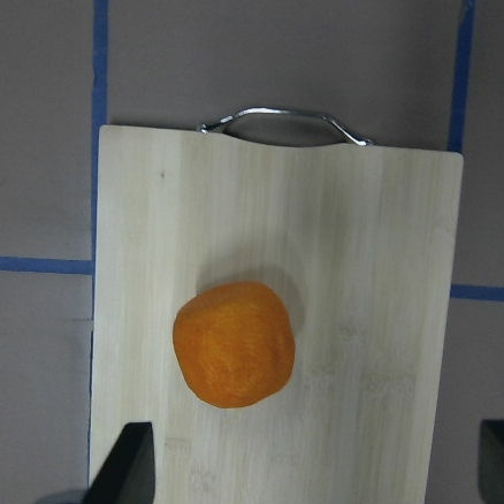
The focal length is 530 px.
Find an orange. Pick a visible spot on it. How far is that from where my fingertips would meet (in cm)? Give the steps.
Where the fingertips would meet: pixel (311, 435), depth ≈ 16.0 cm
Orange: pixel (233, 334), depth ≈ 27.5 cm
Forward = object depth − fingertip depth = 27.5 − 16.0 = 11.5 cm
Right of the fingertips ≈ -3.2 cm
Down from the fingertips ≈ -1.1 cm
Total distance = √(forward² + right² + down²) = √(11.5² + (-3.2)² + (-1.1)²) = 12.0 cm
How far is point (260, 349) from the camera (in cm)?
27.9
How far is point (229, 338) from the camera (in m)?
0.28
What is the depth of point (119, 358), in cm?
32.0
